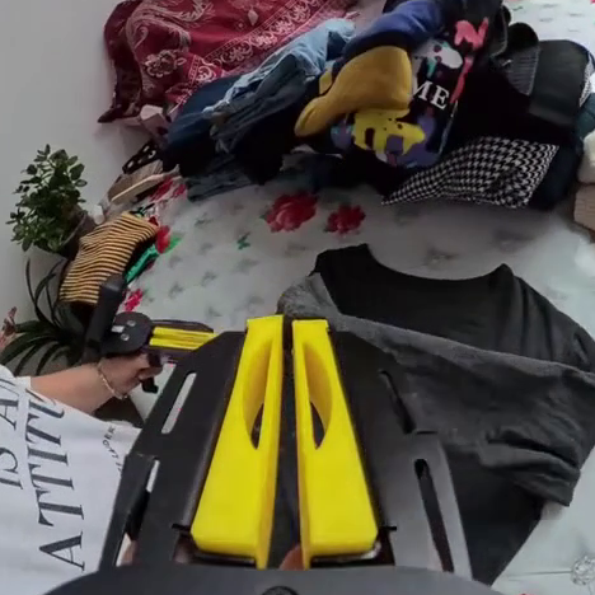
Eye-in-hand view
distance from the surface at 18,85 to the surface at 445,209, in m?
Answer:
The actual distance between the surface at 18,85 and the surface at 445,209 is close to 2.08 metres.
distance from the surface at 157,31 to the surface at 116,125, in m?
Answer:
The actual distance between the surface at 157,31 and the surface at 116,125 is close to 0.62 metres.
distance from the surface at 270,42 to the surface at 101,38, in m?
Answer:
The actual distance between the surface at 270,42 and the surface at 101,38 is close to 0.97 metres.
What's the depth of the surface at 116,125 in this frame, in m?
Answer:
The surface at 116,125 sits 1.74 metres from the camera.
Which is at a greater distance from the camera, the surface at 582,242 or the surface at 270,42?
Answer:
Out of the surface at 582,242 and the surface at 270,42, the one further from the camera is the surface at 270,42.
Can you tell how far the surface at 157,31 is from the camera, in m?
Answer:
The surface at 157,31 lies at roughly 1.32 metres from the camera.
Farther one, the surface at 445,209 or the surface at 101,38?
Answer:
Of the surface at 445,209 and the surface at 101,38, the one farther from the camera is the surface at 101,38.
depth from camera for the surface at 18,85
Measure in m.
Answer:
From the lens, the surface at 18,85 is about 1.32 metres away.
